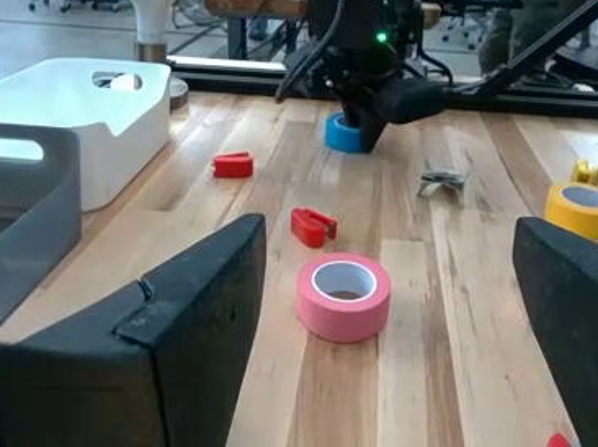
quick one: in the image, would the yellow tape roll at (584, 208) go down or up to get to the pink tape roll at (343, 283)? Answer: down
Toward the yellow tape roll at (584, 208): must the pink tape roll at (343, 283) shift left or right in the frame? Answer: right
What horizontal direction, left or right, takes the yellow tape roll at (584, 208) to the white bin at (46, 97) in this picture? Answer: left
